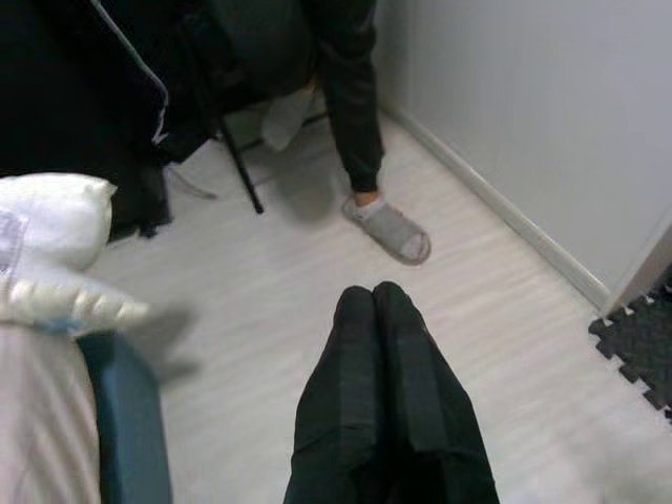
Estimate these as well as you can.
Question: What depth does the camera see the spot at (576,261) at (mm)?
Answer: 902mm

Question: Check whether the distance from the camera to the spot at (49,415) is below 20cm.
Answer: No

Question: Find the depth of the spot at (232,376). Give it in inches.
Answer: 36.0in

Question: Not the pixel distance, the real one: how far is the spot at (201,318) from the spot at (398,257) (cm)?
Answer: 49.7cm

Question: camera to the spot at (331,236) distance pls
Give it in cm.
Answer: 112.6cm

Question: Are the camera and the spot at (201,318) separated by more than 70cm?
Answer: Yes

